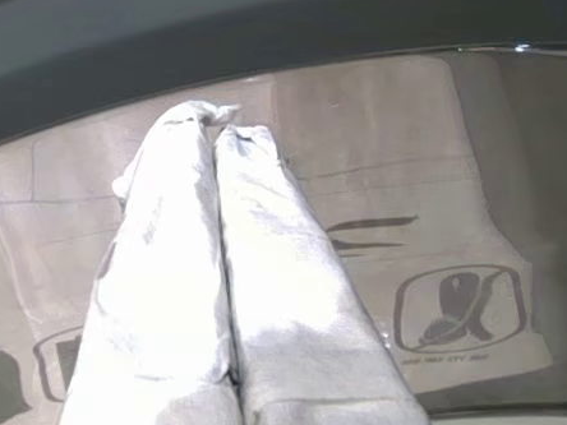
1. Please give distance of the spot at (351,10) from the spot at (229,61). I need it in inches. No need to be exact. Just the number.
1
2. From this vantage point, how far off is the spot at (38,120)? I need it in inches. No need to be exact. Just the number.
7
3. the depth at the spot at (10,102)? I need it in inches. No need to be exact. Just the number.
6
4. How far does the spot at (351,10) lie from the point of view of this shot? I need it in inches. No need to be exact. Just the number.
6
5. is the spot at (229,61) closer than 3.5 inches to the camera
No.
